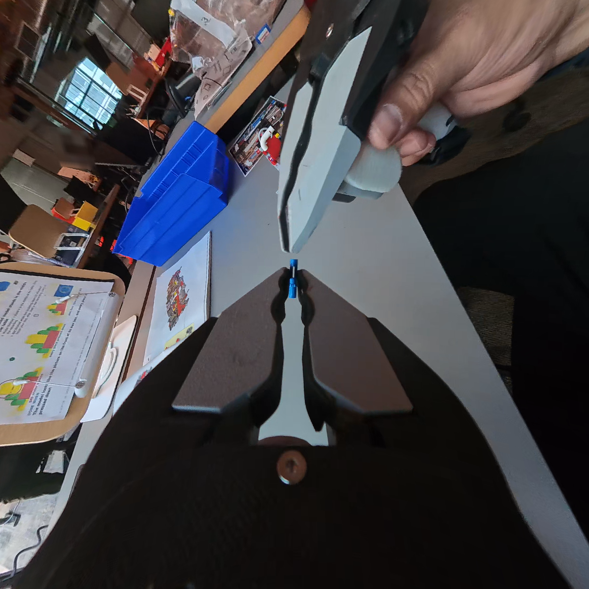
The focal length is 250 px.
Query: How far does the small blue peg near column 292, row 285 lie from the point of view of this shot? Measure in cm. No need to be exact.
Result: From the lens, the small blue peg near column 292, row 285 is about 13 cm away.
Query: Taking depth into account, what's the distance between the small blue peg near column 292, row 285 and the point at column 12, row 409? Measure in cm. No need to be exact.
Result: A straight line from the small blue peg near column 292, row 285 to the point at column 12, row 409 would be 53 cm long.
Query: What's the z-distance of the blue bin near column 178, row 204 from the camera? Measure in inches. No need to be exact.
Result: The blue bin near column 178, row 204 lies at roughly 19 in from the camera.
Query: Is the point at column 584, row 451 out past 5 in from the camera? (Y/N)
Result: Y
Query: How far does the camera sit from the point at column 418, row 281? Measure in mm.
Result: In this image, the depth of the point at column 418, row 281 is roughly 202 mm.
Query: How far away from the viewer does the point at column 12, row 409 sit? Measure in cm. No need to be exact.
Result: Looking through the camera, the point at column 12, row 409 is about 38 cm away.
